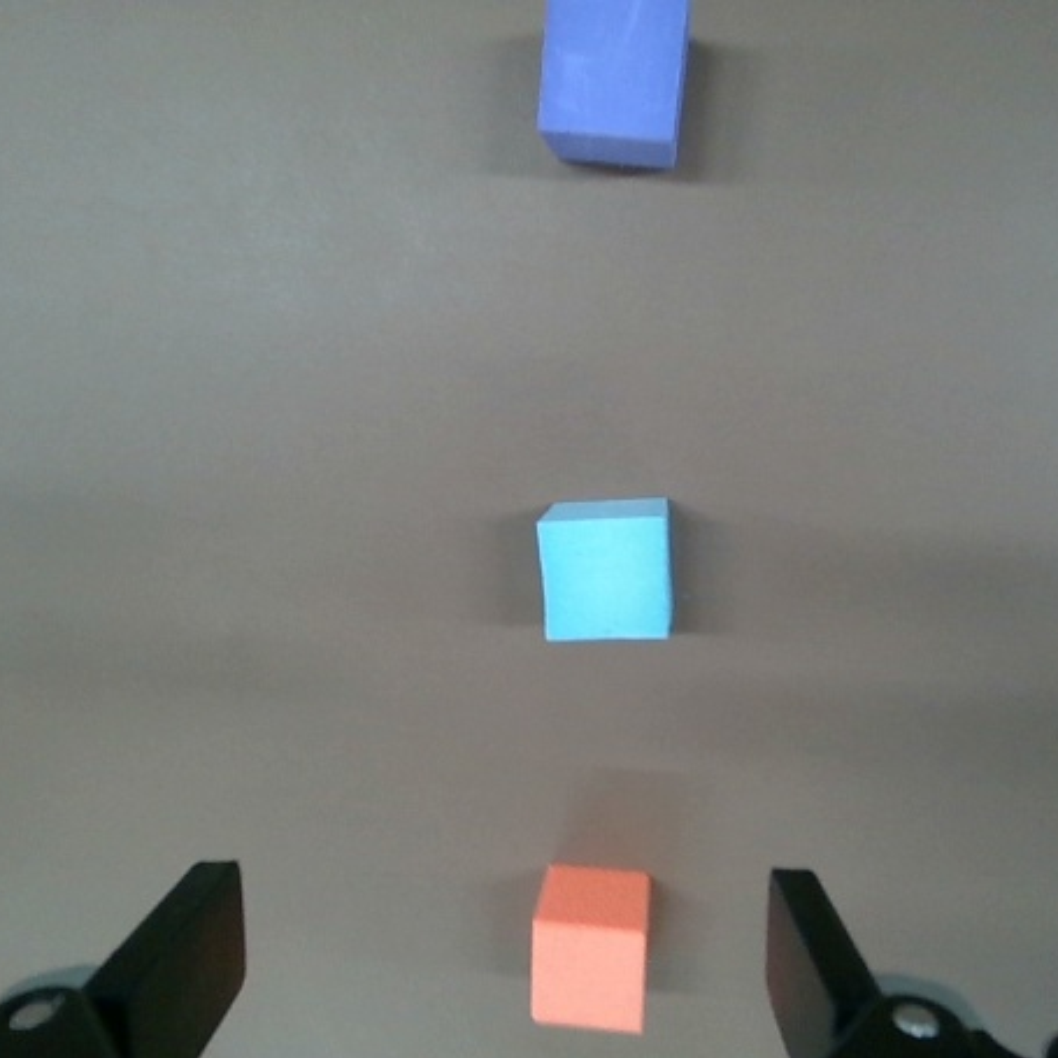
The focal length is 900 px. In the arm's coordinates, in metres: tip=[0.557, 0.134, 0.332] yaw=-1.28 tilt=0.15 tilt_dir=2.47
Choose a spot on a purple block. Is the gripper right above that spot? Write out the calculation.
Purple block: at (615, 80)
Going straight down, the gripper lands at: (614, 573)
Offset right in the image ≈ 0.001 m
Offset up in the image ≈ 0.217 m
Image right, in the arm's axes = (cos(yaw), sin(yaw)) = (cos(-1.28), sin(-1.28)) = (0.287, -0.958)
Image up, in the arm's axes = (-sin(yaw), cos(yaw)) = (0.958, 0.287)
Move = offset right × image right + offset up × image up = 0.001 × (0.287, -0.958) + 0.217 × (0.958, 0.287) = (0.208, 0.061) m
Target = tip + move = (0.557, 0.134) + (0.208, 0.061) = (0.765, 0.195) m
Distance to move = √(0.208² + 0.061²) = 0.217 m
Lined up (within 0.02 m)? 0.217 ≥ 0.02, so no
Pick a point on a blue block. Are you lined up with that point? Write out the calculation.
Blue block: at (608, 570)
Going straight down, the gripper lands at: (614, 573)
Offset right in the image ≈ -0.004 m
Offset up in the image ≈ 0.001 m
Image right, in the arm's axes = (cos(yaw), sin(yaw)) = (cos(-1.28), sin(-1.28)) = (0.287, -0.958)
Image up, in the arm's axes = (-sin(yaw), cos(yaw)) = (0.958, 0.287)
Move = offset right × image right + offset up × image up = -0.004 × (0.287, -0.958) + 0.001 × (0.958, 0.287) = (0.000, 0.004) m
Target = tip + move = (0.557, 0.134) + (0.000, 0.004) = (0.557, 0.138) m
Distance to move = √(0.000² + 0.004²) = 0.004 m
Lined up (within 0.02 m)? 0.004 < 0.02, so yes
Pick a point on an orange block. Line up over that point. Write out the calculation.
Orange block: at (591, 949)
Going straight down, the gripper lands at: (614, 573)
Offset right in the image ≈ -0.014 m
Offset up in the image ≈ -0.212 m
Image right, in the arm's axes = (cos(yaw), sin(yaw)) = (cos(-1.28), sin(-1.28)) = (0.287, -0.958)
Image up, in the arm's axes = (-sin(yaw), cos(yaw)) = (0.958, 0.287)
Move = offset right × image right + offset up × image up = -0.014 × (0.287, -0.958) + (-0.212) × (0.958, 0.287) = (-0.207, -0.047) m
Target = tip + move = (0.557, 0.134) + (-0.207, -0.047) = (0.350, 0.087) m
Distance to move = √((-0.207)² + (-0.047)²) = 0.212 m
Lined up to begin with (within 0.02 m)? 0.212 ≥ 0.02, so no
